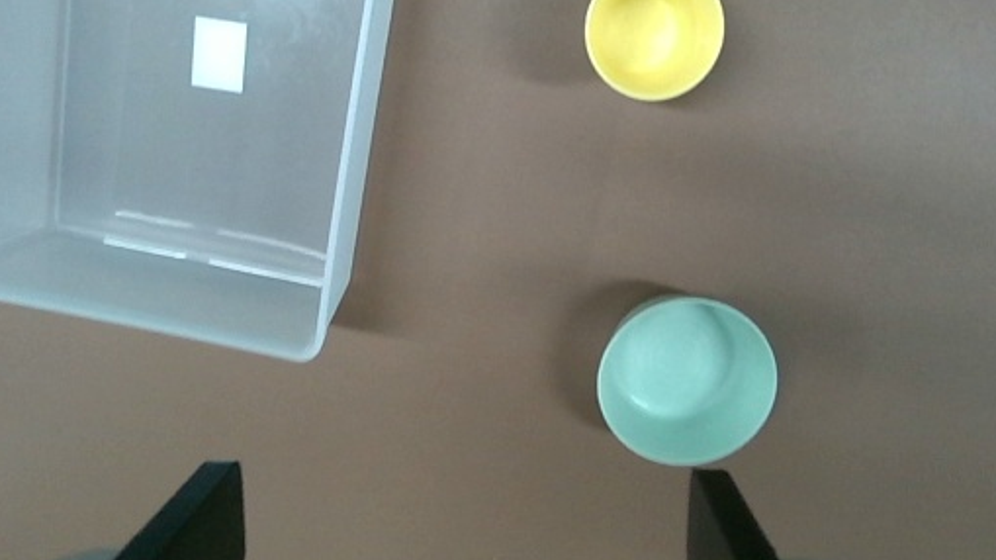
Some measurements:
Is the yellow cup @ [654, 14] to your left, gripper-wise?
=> no
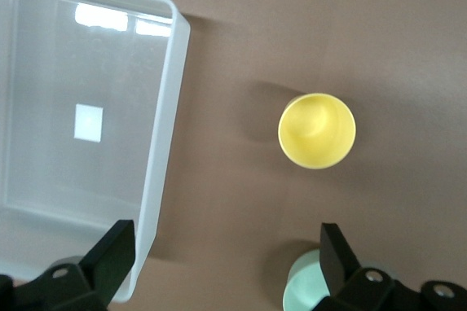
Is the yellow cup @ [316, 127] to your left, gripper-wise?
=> no
